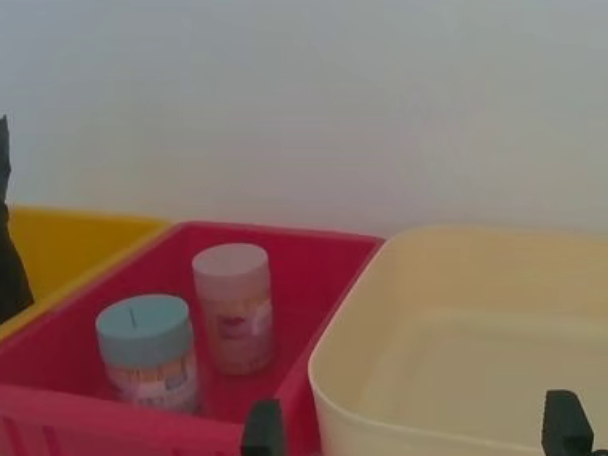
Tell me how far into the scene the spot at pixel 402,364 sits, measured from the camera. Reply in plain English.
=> The range from the camera to the spot at pixel 402,364 is 43.7 centimetres.
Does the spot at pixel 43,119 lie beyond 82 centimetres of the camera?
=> no
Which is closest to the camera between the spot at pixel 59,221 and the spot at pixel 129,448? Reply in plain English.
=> Of the spot at pixel 59,221 and the spot at pixel 129,448, the shallower in depth is the spot at pixel 129,448.
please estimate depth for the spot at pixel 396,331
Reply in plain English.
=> The range from the camera to the spot at pixel 396,331 is 46.6 centimetres.
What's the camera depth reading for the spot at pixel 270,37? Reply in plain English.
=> Relative to the camera, the spot at pixel 270,37 sits at a depth of 52.1 centimetres.
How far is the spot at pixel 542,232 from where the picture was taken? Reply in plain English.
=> The distance from the camera to the spot at pixel 542,232 is 46.0 centimetres.
